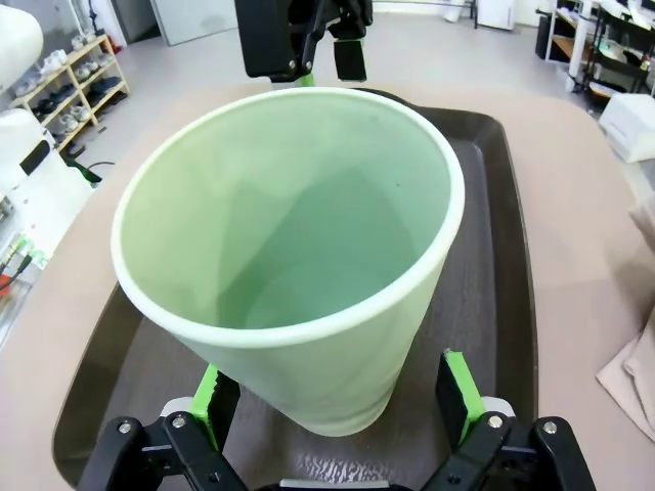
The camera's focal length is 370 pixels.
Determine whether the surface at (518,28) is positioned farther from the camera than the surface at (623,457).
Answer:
Yes
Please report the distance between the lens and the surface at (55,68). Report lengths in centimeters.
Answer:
~184.7 centimeters
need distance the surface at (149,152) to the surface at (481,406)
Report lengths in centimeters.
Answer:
~43.7 centimeters
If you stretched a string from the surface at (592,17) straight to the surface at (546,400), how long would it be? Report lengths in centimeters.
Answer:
~244.9 centimeters
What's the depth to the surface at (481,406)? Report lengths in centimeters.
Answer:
~9.8 centimeters
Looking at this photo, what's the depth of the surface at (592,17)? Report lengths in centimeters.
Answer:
~149.4 centimeters
